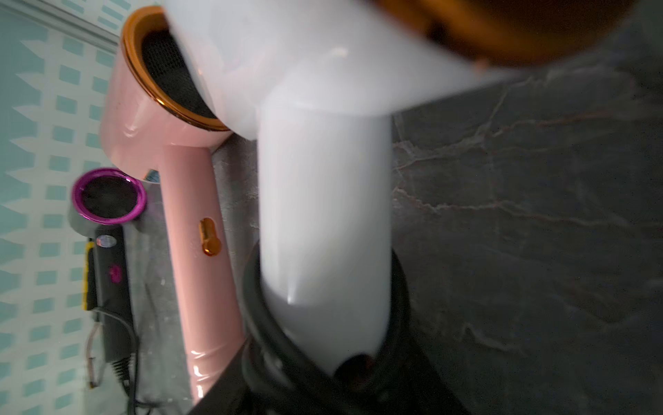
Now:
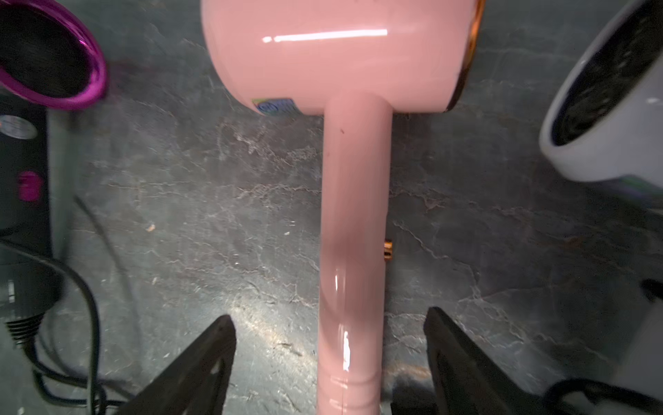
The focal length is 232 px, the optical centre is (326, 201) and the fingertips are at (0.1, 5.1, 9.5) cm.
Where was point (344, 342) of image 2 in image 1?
[185, 323]
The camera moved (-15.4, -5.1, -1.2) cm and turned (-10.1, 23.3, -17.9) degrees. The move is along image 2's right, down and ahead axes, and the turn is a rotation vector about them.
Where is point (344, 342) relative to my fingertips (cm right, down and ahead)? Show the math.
In image 1: (185, 323)
Lens distortion: small
Corrected for the turn = (185, 323) rotated by (10.1, -23.3, 17.9) degrees = (-23, 235)
Parallax in x = -23 - 344 = -367 px
Pixels from centre = -23 - 326 = -349 px
Depth = (focal length · move right - pixels from centre · move ahead) / parallax = (232 · (-15.4) - (-349) · (-1.2)) / (-367) = (-3572.8 - 418.8) / (-367) = -3991.6 / (-367) = 10.9 cm
Right of the camera ≈ 0.8 cm
Down from the camera ≈ 6.2 cm
From the fingertips = (right, down, depth) - fingertips = (0.8, 6.2, 10.9) - (0.1, 5.1, 9.5) = (0.7, 1.1, 1.4) cm
Between the fingers? maybe
